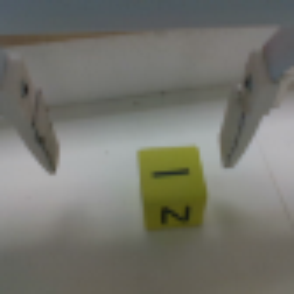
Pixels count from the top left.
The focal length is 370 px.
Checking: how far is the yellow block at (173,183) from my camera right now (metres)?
The depth is 0.195 m.
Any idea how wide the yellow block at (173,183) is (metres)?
0.033 m
